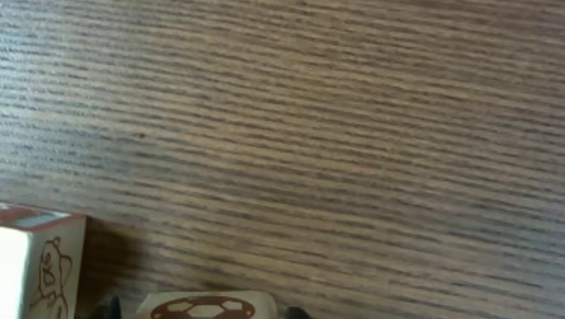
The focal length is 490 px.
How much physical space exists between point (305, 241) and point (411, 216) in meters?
0.024

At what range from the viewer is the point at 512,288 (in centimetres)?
11.9

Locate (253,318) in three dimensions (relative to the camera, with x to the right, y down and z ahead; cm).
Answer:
(-0.6, 3.0, 9.2)

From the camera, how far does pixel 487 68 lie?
119 millimetres

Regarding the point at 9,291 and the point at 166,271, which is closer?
the point at 9,291

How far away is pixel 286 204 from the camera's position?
116 mm

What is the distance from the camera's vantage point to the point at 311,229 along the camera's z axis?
0.116 m

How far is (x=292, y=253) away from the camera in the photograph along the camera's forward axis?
116 mm

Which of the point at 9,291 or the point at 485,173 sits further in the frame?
the point at 485,173

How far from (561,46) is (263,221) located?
0.077 m

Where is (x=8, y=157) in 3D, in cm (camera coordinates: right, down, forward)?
(-6.9, 0.0, 11.4)

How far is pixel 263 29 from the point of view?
11.7 cm

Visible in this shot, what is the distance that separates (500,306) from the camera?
0.388ft

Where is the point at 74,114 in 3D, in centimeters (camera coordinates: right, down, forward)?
(-5.1, -1.1, 11.5)

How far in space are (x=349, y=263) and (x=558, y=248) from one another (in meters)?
0.045

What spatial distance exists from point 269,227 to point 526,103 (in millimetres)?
64

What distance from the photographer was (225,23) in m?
0.117

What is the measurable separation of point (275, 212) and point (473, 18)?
0.063m

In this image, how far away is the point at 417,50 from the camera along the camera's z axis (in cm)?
11.9

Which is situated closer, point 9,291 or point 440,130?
point 9,291

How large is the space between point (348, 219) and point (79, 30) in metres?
0.080
